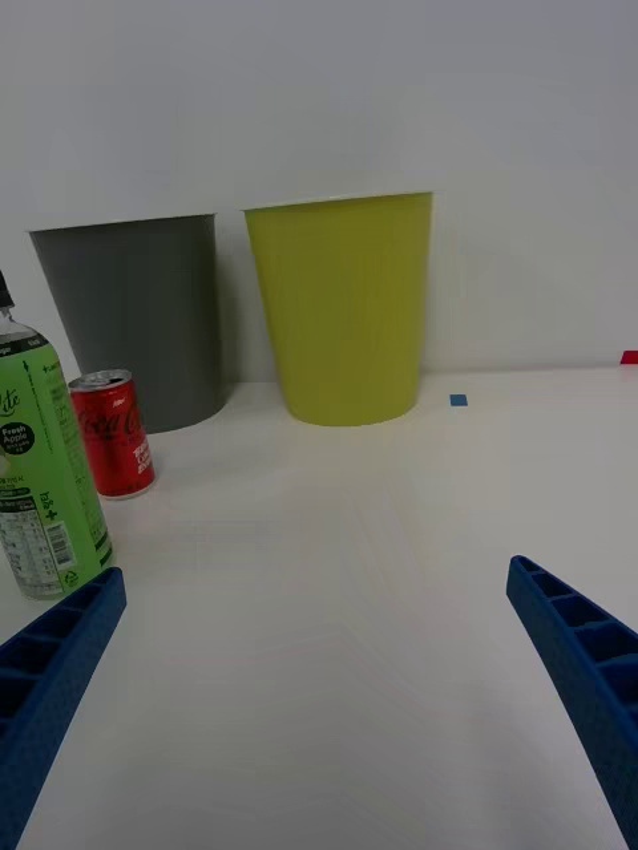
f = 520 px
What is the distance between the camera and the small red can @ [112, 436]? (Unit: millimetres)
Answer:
Estimated at 432 millimetres.
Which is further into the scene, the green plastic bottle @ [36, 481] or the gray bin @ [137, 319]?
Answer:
It would be the gray bin.
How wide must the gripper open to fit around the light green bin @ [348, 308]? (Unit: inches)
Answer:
The light green bin @ [348, 308]: about 6.7 inches.
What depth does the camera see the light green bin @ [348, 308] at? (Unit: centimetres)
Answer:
Close to 50.7 centimetres.
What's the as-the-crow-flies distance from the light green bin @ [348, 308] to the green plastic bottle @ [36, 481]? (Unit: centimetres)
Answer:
Around 31.6 centimetres, point to point.
